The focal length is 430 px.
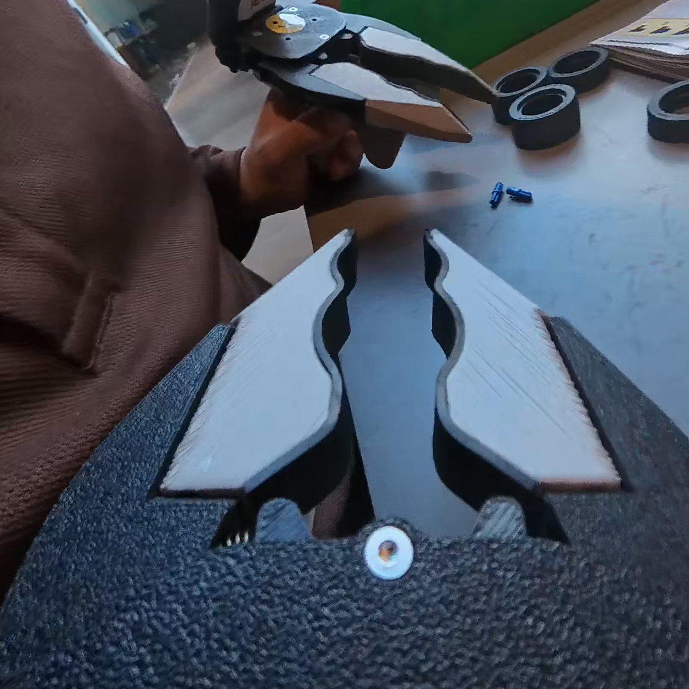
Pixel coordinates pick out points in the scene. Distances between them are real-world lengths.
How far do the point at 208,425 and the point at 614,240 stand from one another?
0.20 metres

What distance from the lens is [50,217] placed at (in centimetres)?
18.0

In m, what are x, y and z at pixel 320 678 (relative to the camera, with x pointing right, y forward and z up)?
(-0.002, 0.048, -0.032)

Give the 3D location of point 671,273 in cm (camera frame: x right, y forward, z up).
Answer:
(14.1, 16.5, 3.1)

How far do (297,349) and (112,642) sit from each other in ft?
0.16

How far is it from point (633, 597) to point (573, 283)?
167 millimetres

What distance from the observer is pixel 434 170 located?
0.968ft

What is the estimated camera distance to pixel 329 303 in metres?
0.10

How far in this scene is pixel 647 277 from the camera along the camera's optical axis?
16.9cm

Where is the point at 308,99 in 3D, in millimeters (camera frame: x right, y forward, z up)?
(-20, 238, 148)

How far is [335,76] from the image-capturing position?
0.775ft

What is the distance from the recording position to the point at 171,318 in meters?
0.21

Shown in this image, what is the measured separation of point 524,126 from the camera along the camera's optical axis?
241 millimetres

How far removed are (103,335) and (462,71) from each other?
0.788 feet

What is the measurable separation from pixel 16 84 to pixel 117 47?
20.343 ft

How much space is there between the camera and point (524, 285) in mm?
200

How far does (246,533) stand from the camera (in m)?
0.07
